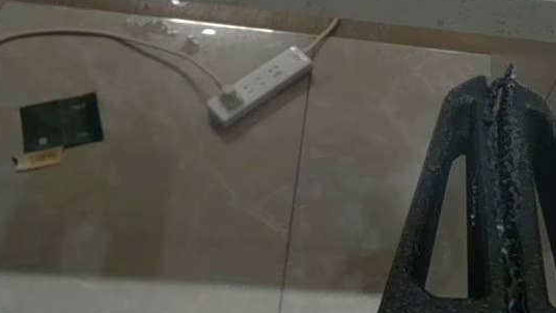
depth reading for the point at x=309, y=132: 1.27 m.
depth reading for the point at x=271, y=271: 1.15 m.
depth reading for the point at x=148, y=8: 1.43 m.
depth reading for the point at x=52, y=134: 1.29 m.
